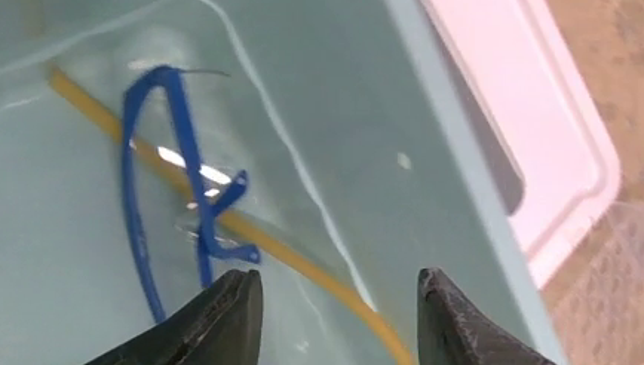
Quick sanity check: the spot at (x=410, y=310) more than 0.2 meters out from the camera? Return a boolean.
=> True
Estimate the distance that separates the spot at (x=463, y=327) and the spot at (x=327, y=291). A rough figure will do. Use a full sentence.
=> From the spot at (x=463, y=327) to the spot at (x=327, y=291) it is 0.24 meters.
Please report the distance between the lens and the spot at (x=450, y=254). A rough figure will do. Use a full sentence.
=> The distance from the camera to the spot at (x=450, y=254) is 0.25 meters.
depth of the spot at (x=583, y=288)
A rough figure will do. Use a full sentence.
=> The distance from the camera to the spot at (x=583, y=288) is 0.45 meters.
